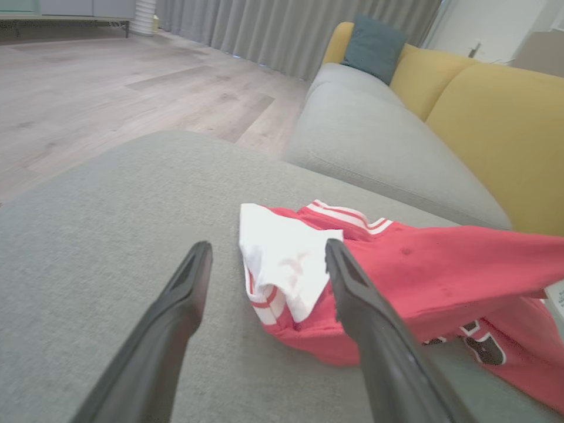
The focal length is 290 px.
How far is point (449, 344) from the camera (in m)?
0.24
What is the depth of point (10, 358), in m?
0.16
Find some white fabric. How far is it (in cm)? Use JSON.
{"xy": [281, 245], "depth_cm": 22.5}
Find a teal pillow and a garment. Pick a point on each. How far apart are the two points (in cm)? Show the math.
Teal pillow: at (378, 40), depth ~ 233.0 cm
Garment: at (462, 277), depth ~ 20.4 cm
Difference across the image ~ 174.8 cm
Depth difference = 233.0 - 20.4 = 212.6 cm
Straight-line distance = sqrt(difference across the image**2 + depth difference**2) = sqrt(174.8**2 + 212.6**2) = 275.2 cm
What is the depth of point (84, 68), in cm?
162.0
